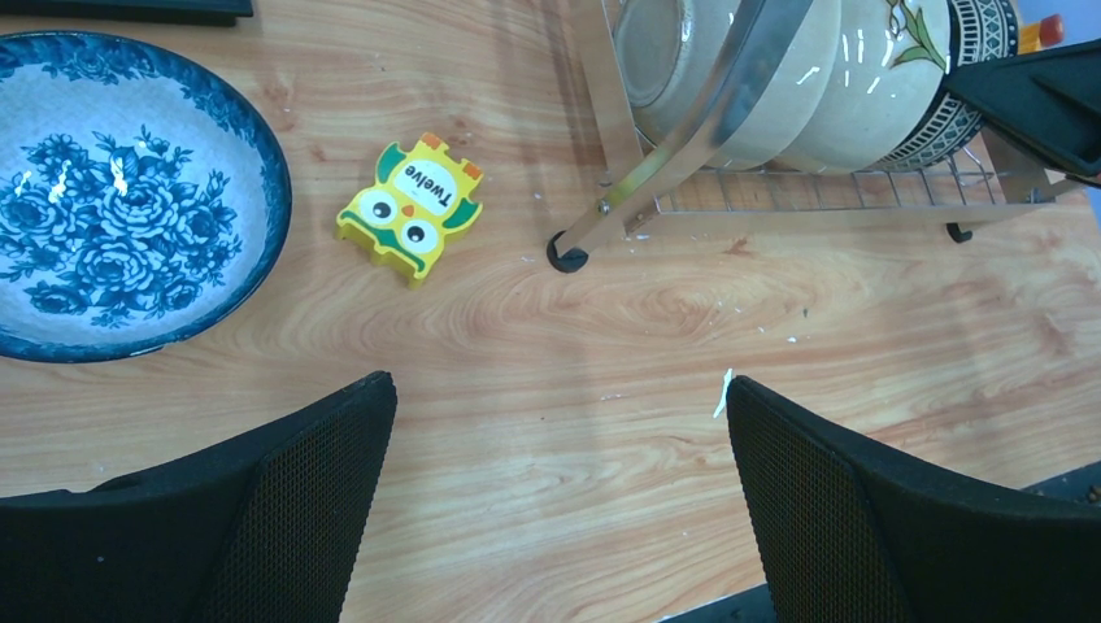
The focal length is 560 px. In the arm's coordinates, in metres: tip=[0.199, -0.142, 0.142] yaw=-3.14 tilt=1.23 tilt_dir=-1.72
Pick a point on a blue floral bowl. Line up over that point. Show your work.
Blue floral bowl: pixel (147, 178)
Going straight down, the gripper lands at: (447, 436)
Error right in the picture ≈ -0.138 m
Error up in the picture ≈ 0.095 m
Picture right, in the arm's axes = (cos(yaw), sin(yaw)) = (cos(-3.14), sin(-3.14)) = (-1.000, -0.002)
Picture up, in the arm's axes = (-sin(yaw), cos(yaw)) = (0.002, -1.000)
Move = error right × picture right + error up × picture up = -0.138 × (-1.000, -0.002) + 0.095 × (0.002, -1.000) = (0.138, -0.095) m
New position = tip + move = (0.199, -0.142) + (0.138, -0.095) = (0.337, -0.237) m
Distance to move = √(0.138² + (-0.095)²) = 0.168 m
Lined up to begin with (within 0.02 m)? 0.168 ≥ 0.02, so no
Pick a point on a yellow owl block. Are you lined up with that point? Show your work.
Yellow owl block: pixel (414, 213)
Going straight down, the gripper lands at: (447, 436)
Error right in the picture ≈ -0.029 m
Error up in the picture ≈ 0.102 m
Picture right, in the arm's axes = (cos(yaw), sin(yaw)) = (cos(-3.14), sin(-3.14)) = (-1.000, -0.002)
Picture up, in the arm's axes = (-sin(yaw), cos(yaw)) = (0.002, -1.000)
Move = error right × picture right + error up × picture up = -0.029 × (-1.000, -0.002) + 0.102 × (0.002, -1.000) = (0.029, -0.102) m
New position = tip + move = (0.199, -0.142) + (0.029, -0.102) = (0.228, -0.244) m
Distance to move = √(0.029² + (-0.102)²) = 0.106 m
Lined up (within 0.02 m)? 0.106 ≥ 0.02, so no
